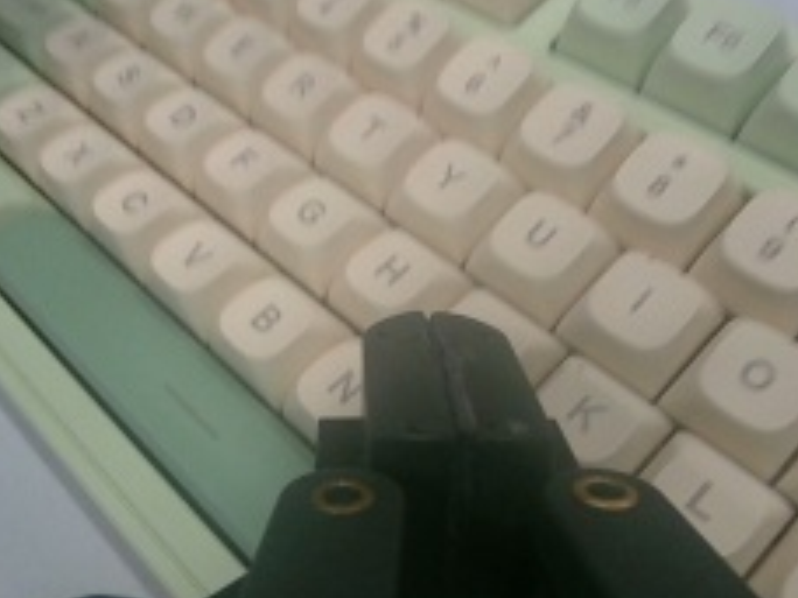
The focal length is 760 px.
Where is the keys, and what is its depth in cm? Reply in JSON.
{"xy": [684, 229], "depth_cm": 11.1}
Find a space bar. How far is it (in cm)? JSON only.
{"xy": [106, 316], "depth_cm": 12.7}
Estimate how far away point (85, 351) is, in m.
0.126
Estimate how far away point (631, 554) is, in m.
0.064
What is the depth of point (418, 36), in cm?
13.7
